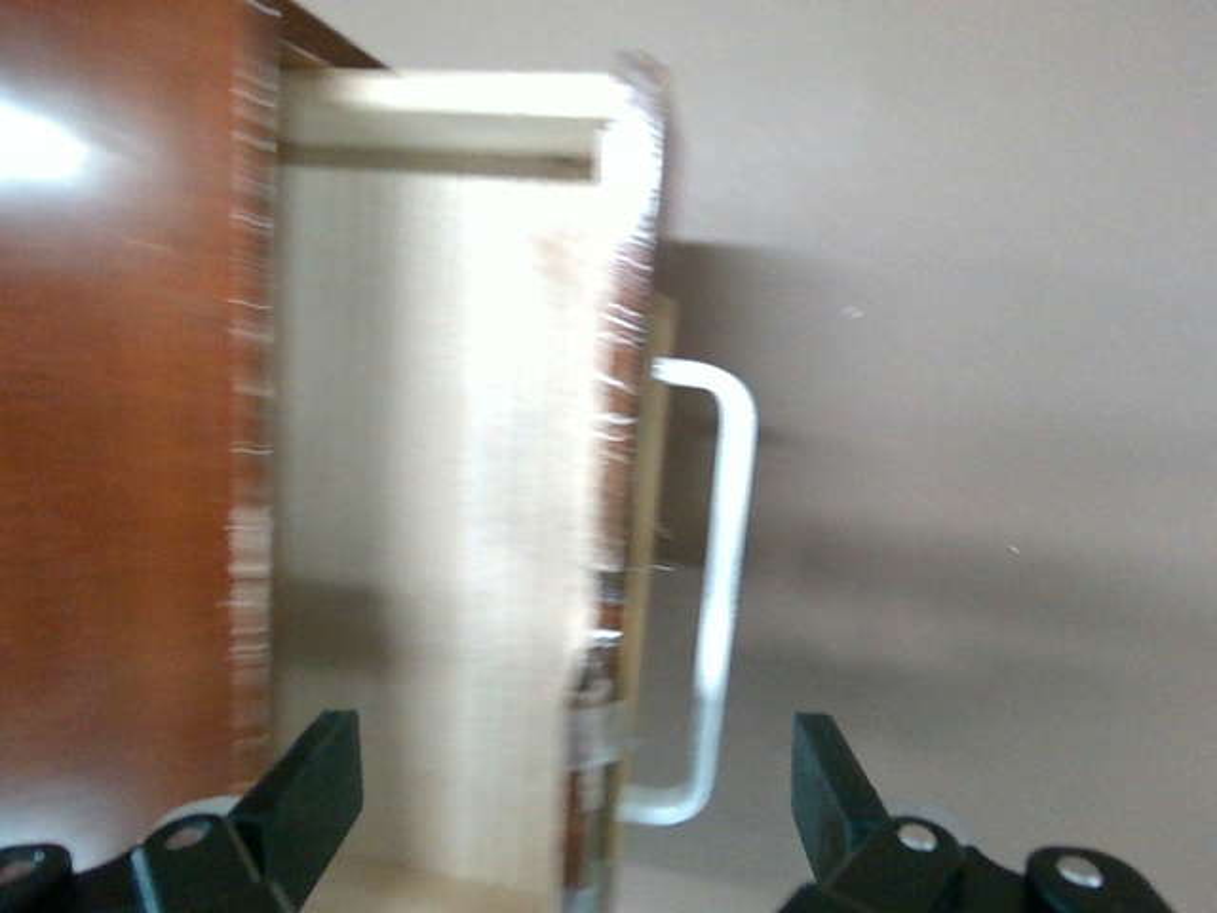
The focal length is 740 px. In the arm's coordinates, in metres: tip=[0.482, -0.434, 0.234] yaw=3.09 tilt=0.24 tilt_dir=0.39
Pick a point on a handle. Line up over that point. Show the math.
Handle: pixel (639, 799)
Where the gripper would land: (619, 641)
Gap right in the picture ≈ -0.004 m
Gap up in the picture ≈ -0.086 m
Picture right, in the arm's axes = (cos(yaw), sin(yaw)) = (cos(3.09), sin(3.09)) = (-0.999, 0.052)
Picture up, in the arm's axes = (-sin(yaw), cos(yaw)) = (-0.052, -0.999)
Move = gap right * picture right + gap up * picture up = -0.004 * (-0.999, 0.052) + (-0.086) * (-0.052, -0.999) = (0.008, 0.086) m
Target = tip + move = (0.482, -0.434) + (0.008, 0.086) = (0.490, -0.348) m
Distance to move = sqrt(0.008^2 + 0.086^2) = 0.086 m
Already lined up (within 0.02 m)? 0.086 >= 0.02, so no
